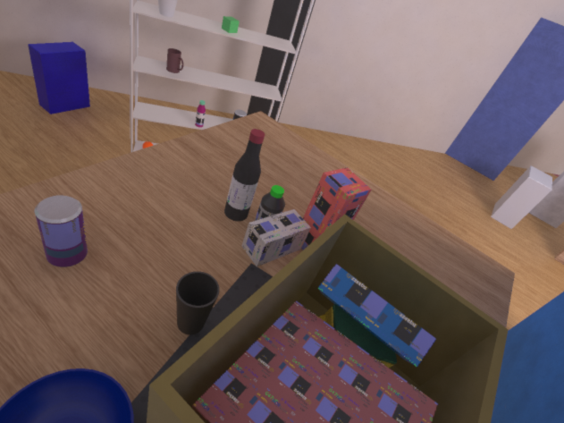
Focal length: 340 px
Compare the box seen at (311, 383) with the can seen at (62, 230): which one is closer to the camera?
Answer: the box
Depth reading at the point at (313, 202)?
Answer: 75.5 centimetres
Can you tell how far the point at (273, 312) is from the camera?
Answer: 55.0 centimetres
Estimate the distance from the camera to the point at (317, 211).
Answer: 75.0 centimetres
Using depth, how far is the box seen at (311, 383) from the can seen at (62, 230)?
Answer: 45.5 centimetres
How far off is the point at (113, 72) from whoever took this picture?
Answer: 242.4 centimetres
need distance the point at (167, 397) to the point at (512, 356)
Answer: 103.9 centimetres
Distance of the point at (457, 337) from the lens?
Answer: 55.2 centimetres
